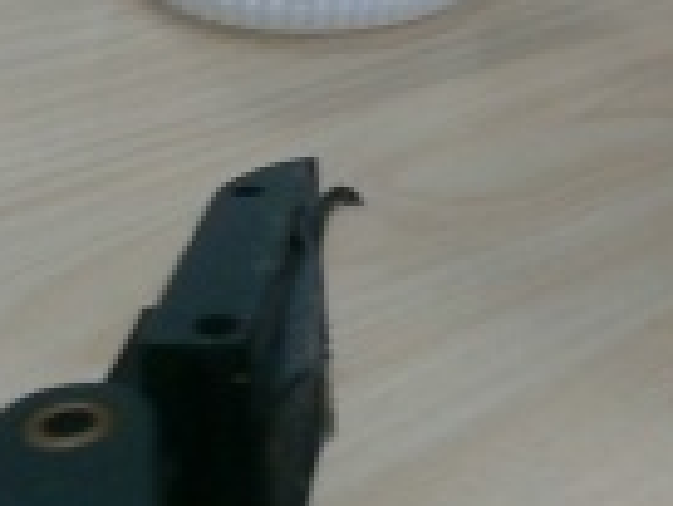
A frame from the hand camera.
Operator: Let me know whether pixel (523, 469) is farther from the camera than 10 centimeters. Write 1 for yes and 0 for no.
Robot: 1
